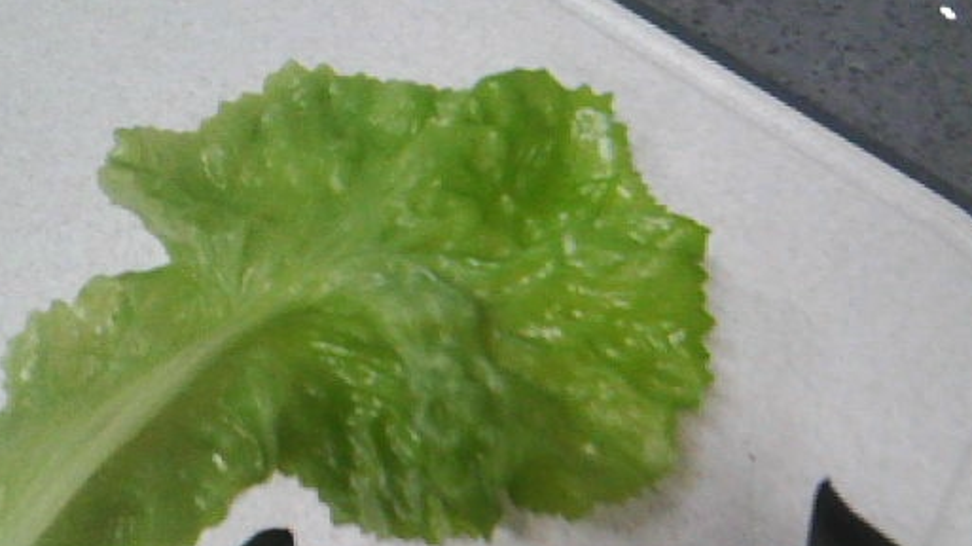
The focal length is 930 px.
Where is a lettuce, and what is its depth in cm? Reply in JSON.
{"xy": [374, 368], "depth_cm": 18.3}
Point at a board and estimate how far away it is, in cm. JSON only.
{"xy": [851, 357], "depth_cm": 21.6}
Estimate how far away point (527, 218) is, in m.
0.198
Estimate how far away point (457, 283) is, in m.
0.186
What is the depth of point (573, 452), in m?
0.181
